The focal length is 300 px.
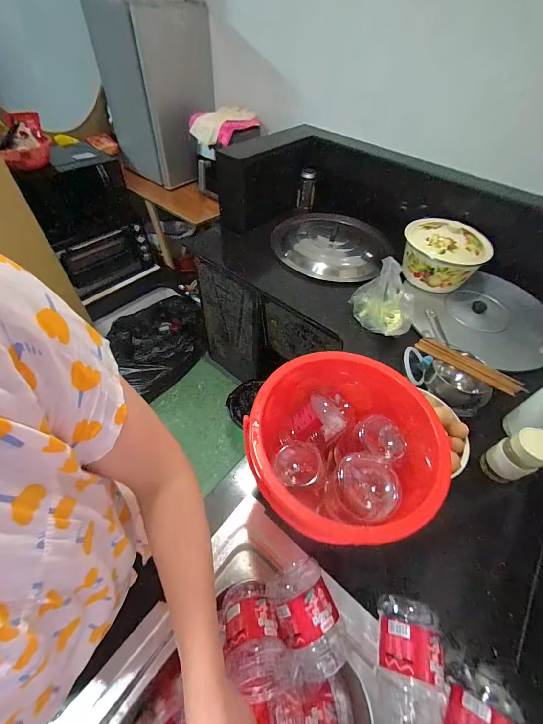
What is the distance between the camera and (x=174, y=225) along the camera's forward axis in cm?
164.6

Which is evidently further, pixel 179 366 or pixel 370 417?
pixel 179 366

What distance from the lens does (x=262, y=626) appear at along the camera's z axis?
470mm

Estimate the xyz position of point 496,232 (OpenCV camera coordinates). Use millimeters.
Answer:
(790, -456, 1069)

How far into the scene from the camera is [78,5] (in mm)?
1003

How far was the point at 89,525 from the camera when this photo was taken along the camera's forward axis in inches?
10.00

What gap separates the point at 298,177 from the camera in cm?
123.2

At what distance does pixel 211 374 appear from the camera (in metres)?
1.663

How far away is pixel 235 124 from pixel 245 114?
0.160 ft

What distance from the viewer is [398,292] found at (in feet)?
2.775

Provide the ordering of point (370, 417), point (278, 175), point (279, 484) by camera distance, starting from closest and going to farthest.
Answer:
1. point (279, 484)
2. point (370, 417)
3. point (278, 175)

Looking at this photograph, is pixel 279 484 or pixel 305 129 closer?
pixel 279 484

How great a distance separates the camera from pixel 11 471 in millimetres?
187

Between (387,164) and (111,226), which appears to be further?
(111,226)

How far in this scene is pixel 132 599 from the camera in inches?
20.54

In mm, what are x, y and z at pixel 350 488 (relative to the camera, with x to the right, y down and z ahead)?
(115, 185, 445)

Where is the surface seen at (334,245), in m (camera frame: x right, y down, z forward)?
(0.229, -0.426, 1.111)

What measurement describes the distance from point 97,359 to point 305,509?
304 mm

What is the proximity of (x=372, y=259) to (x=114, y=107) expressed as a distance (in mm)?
1281

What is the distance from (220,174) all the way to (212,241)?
35.9 cm

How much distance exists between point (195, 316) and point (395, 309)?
1.059 metres

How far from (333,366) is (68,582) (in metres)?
0.440

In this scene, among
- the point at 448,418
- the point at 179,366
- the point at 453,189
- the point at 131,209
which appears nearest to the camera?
the point at 448,418
